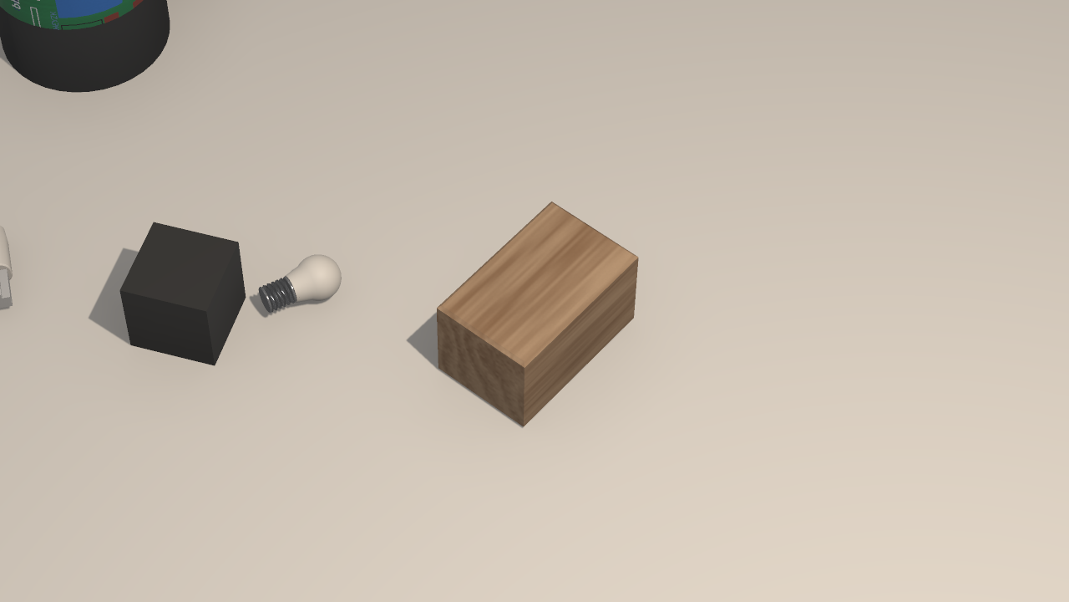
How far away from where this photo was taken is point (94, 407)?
0.97 meters

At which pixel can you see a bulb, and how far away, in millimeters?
(303, 283), 994 millimeters

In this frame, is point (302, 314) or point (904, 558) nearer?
point (904, 558)

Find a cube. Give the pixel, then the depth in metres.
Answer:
(183, 293), 0.963 metres

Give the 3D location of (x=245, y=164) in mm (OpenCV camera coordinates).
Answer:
(-125, -59, 1053)

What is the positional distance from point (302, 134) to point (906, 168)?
0.868ft

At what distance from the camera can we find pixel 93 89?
1077 millimetres

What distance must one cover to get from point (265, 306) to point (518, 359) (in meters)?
0.12

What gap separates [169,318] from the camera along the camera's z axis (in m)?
0.97

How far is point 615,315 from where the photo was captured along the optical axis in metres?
0.98

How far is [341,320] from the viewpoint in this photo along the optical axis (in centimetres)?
100.2

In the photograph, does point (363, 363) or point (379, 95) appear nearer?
point (363, 363)

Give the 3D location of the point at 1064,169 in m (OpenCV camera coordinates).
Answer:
(0.231, -0.057, 1.057)

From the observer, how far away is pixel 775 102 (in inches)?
42.47

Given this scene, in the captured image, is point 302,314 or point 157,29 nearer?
point 302,314

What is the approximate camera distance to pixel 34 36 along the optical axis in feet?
3.45

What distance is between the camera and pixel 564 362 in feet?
3.17

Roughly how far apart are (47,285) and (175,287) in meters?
0.08

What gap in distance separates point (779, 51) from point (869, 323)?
15.7 centimetres
